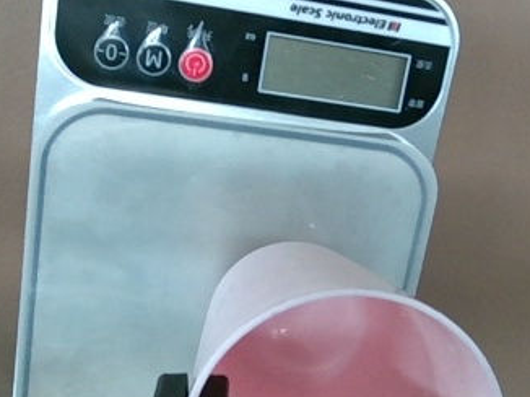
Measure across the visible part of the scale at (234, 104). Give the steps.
Real size ~ 14.4 cm
Opposite edges: (27, 199), (427, 237)
Apparent size = sqrt((427 - 27)**2 + (237 - 199)**2) = 402 px
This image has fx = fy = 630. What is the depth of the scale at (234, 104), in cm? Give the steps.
Depth = focal length * real size / apparent size = 630 * 14.4 / 402 = 22.6 cm
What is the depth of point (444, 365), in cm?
16.7
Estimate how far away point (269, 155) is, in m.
0.219
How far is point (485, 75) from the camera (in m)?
0.253
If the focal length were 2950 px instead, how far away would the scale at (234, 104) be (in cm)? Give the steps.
Depth = focal length * real size / apparent size = 2950 * 14.4 / 402 = 105.7 cm
